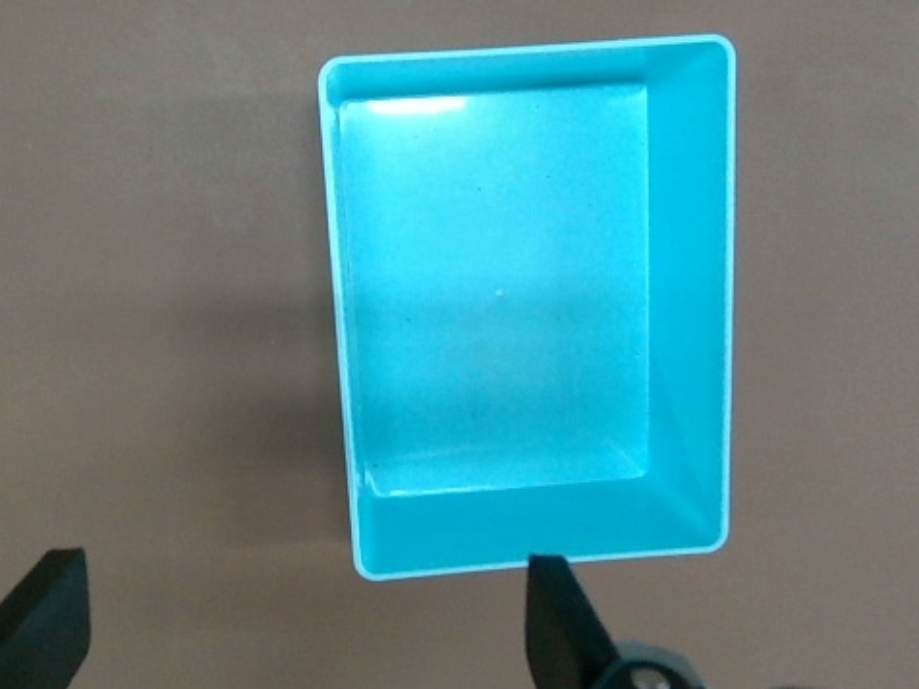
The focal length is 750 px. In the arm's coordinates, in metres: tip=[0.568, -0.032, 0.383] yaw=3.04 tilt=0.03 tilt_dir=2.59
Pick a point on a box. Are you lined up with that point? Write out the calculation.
Box: pixel (688, 319)
Spot straight below the gripper: (330, 317)
Error right in the picture ≈ 0.241 m
Error up in the picture ≈ 0.002 m
Picture right, in the arm's axes = (cos(yaw), sin(yaw)) = (cos(3.04), sin(3.04)) = (-0.995, 0.101)
Picture up, in the arm's axes = (-sin(yaw), cos(yaw)) = (-0.101, -0.995)
Move = error right * picture right + error up * picture up = 0.241 * (-0.995, 0.101) + 0.002 * (-0.101, -0.995) = (-0.240, 0.022) m
New position = tip + move = (0.568, -0.032) + (-0.240, 0.022) = (0.328, -0.010) m
Length of the move = sqrt((-0.240)^2 + 0.022^2) = 0.241 m
Lined up (within 0.02 m)? 0.241 >= 0.02, so no
